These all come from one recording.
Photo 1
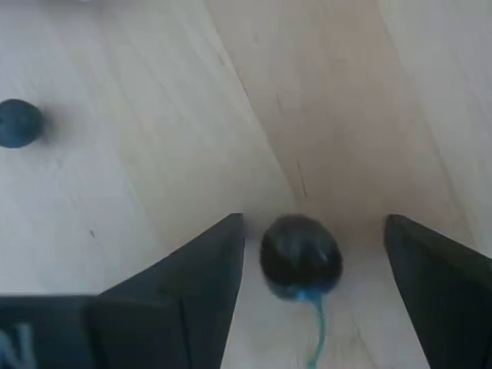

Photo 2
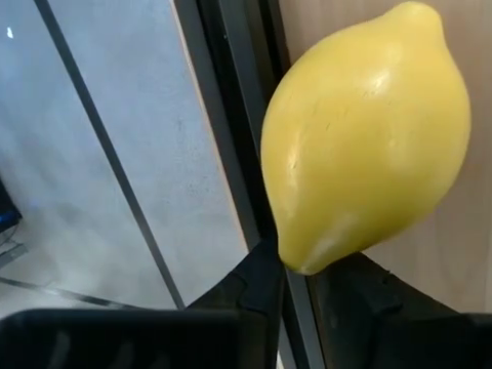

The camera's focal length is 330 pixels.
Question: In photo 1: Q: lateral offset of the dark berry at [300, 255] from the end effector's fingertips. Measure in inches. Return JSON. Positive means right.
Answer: {"right_in": -0.2}

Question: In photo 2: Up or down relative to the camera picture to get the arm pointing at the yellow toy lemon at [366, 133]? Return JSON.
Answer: {"result": "up"}

